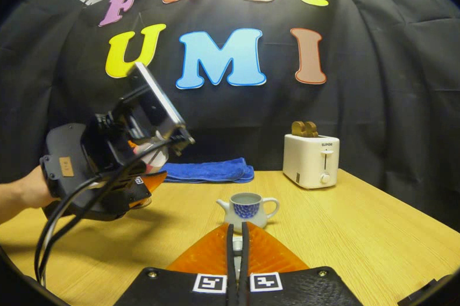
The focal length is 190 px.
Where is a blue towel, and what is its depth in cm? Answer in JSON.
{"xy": [230, 170], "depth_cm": 62.7}
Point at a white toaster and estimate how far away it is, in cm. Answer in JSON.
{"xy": [311, 153], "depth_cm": 48.0}
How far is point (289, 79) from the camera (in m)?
0.69
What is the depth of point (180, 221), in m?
0.34
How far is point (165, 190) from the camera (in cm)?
51.2
